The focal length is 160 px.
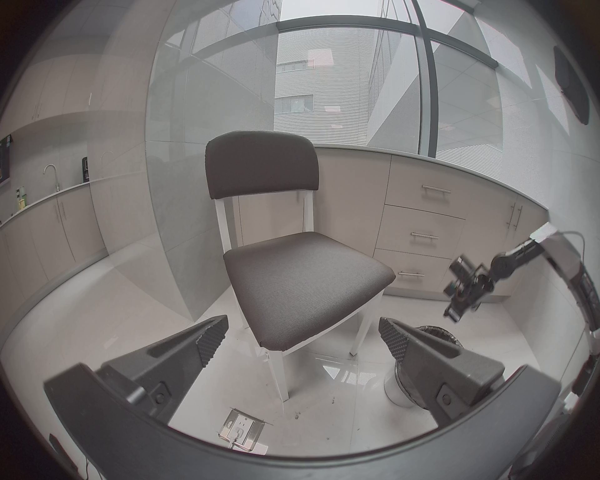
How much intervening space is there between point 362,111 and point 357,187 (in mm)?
759

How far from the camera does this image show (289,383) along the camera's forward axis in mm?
469

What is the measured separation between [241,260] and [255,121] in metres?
0.988

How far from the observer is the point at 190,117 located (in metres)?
0.467

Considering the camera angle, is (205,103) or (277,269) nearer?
(277,269)

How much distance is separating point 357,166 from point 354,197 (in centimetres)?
14.1

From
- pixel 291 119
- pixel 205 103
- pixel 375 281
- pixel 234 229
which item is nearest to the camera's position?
pixel 375 281

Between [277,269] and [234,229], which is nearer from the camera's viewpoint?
[277,269]

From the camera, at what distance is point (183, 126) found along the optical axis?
0.453 meters

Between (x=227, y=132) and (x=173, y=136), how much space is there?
330 millimetres

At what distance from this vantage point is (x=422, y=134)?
849mm

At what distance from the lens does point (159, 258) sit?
0.525 metres

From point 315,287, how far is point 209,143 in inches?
18.07

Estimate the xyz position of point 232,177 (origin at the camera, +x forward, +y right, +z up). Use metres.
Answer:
(0.418, -0.190, 0.176)

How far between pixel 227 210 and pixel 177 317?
64.0cm

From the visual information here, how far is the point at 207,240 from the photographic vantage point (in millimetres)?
725

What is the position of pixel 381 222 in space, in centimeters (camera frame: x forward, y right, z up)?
(71.1, 38.1, 8.0)

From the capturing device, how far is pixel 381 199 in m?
0.670

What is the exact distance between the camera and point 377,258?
0.786 meters

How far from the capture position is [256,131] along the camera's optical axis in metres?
0.424

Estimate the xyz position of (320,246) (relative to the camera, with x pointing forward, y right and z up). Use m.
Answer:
(0.506, 0.065, -0.020)

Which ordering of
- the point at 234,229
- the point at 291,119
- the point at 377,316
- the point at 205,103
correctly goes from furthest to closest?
1. the point at 291,119
2. the point at 234,229
3. the point at 377,316
4. the point at 205,103
